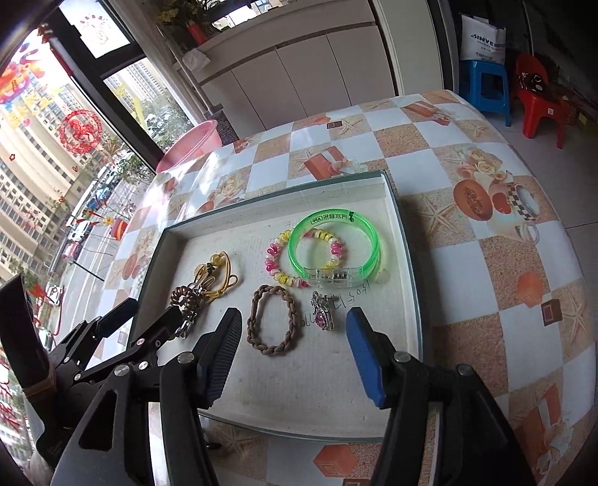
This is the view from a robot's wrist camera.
Question: In terms of depth, which comes first from the camera: the surface at <200, 362> or the surface at <208, 127>?
Answer: The surface at <200, 362>

Question: What distance is the surface at <236, 253> from the camera at? I need it in cm.
Answer: About 25 cm

Question: Which has more distance from the camera: the surface at <153, 85> or the surface at <228, 407>?
Answer: The surface at <153, 85>

Question: From this vantage point, how far off is the surface at <195, 307>? I need it in cm.
Answer: About 22 cm

Question: How far is it from the surface at <200, 362> over to the surface at <236, 253>? I need it in cm.
Answer: About 19 cm

